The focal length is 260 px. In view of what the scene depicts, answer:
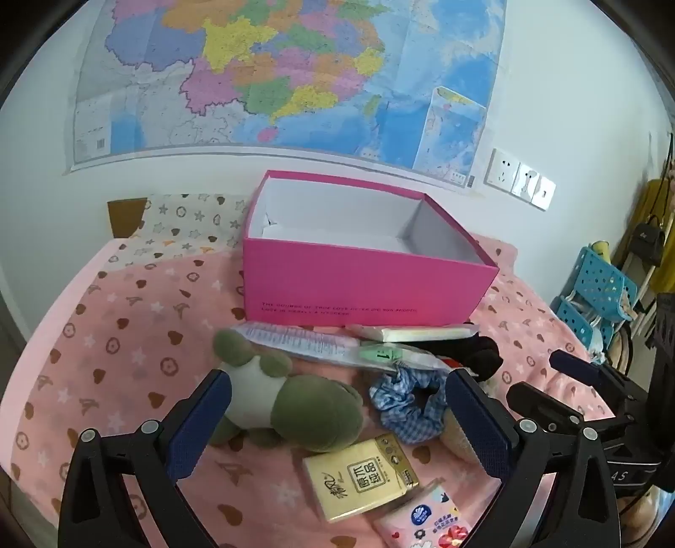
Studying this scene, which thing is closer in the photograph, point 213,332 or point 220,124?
point 213,332

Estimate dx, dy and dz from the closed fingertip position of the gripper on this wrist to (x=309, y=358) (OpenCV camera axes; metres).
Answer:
(-0.023, 0.015, 0.071)

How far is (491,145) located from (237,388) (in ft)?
1.989

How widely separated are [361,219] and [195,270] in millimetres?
301

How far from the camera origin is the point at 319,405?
0.159 m

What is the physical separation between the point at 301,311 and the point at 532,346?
1.208ft

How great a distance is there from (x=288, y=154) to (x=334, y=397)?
40.9cm

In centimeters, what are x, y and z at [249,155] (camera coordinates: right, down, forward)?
(-15.7, -25.0, 39.6)

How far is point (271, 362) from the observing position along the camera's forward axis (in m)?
0.174

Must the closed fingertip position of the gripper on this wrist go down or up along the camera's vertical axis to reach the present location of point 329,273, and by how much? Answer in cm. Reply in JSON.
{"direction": "up", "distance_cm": 5.6}

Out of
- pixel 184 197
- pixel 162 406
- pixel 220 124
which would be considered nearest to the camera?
pixel 162 406

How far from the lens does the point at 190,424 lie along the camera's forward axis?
6.8 centimetres

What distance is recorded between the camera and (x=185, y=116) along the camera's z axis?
0.323 metres

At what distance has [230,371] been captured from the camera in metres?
0.170

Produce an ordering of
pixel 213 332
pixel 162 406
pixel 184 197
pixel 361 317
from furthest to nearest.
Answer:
pixel 184 197 > pixel 361 317 > pixel 213 332 > pixel 162 406

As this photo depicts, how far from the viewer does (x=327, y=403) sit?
16.1 cm

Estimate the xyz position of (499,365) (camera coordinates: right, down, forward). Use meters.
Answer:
(0.158, 0.068, 0.214)

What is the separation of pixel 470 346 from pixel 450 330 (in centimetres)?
2.8

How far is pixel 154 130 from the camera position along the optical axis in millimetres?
322

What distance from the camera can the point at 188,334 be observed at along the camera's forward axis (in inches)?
9.47

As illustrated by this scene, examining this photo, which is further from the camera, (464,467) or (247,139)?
(247,139)

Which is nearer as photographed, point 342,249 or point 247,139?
point 342,249

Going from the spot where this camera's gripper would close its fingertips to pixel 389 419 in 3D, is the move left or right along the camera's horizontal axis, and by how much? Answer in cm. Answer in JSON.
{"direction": "right", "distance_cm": 4.3}

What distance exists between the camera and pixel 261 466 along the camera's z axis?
0.160 metres

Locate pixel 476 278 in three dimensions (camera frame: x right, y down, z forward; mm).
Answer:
(164, -21, 278)

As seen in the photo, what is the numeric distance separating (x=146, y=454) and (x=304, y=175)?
16.85 inches

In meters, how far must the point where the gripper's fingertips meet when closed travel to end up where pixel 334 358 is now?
0.075
